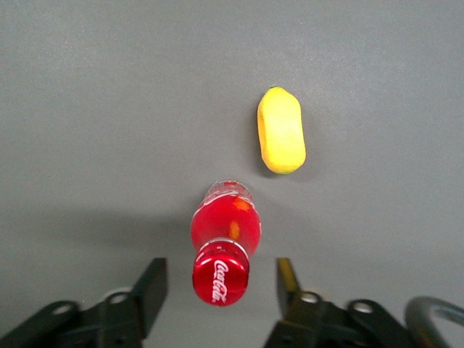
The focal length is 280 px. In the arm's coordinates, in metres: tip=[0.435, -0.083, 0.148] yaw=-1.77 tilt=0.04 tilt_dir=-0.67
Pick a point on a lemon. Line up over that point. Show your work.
Lemon: at (281, 130)
Where the gripper would land: (217, 270)
Error right in the image ≈ 0.055 m
Error up in the image ≈ 0.082 m
Image right, in the arm's axes = (cos(yaw), sin(yaw)) = (cos(-1.77), sin(-1.77)) = (-0.198, -0.980)
Image up, in the arm's axes = (-sin(yaw), cos(yaw)) = (0.980, -0.198)
Move = error right × image right + error up × image up = 0.055 × (-0.198, -0.980) + 0.082 × (0.980, -0.198) = (0.069, -0.070) m
Target = tip + move = (0.435, -0.083) + (0.069, -0.070) = (0.504, -0.153) m
Distance to move = √(0.069² + (-0.070)²) = 0.098 m
Lined up to begin with (within 0.02 m)? 0.098 ≥ 0.02, so no
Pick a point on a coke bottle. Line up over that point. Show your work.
Coke bottle: at (223, 239)
Where the gripper would land: (217, 270)
Error right in the image ≈ 0.004 m
Error up in the image ≈ 0.021 m
Image right, in the arm's axes = (cos(yaw), sin(yaw)) = (cos(-1.77), sin(-1.77)) = (-0.198, -0.980)
Image up, in the arm's axes = (-sin(yaw), cos(yaw)) = (0.980, -0.198)
Move = error right × image right + error up × image up = 0.004 × (-0.198, -0.980) + 0.021 × (0.980, -0.198) = (0.020, -0.008) m
Target = tip + move = (0.435, -0.083) + (0.020, -0.008) = (0.455, -0.091) m
Distance to move = √(0.020² + (-0.008)²) = 0.022 m
Lined up to begin with (within 0.02 m)? 0.022 ≥ 0.02, so no
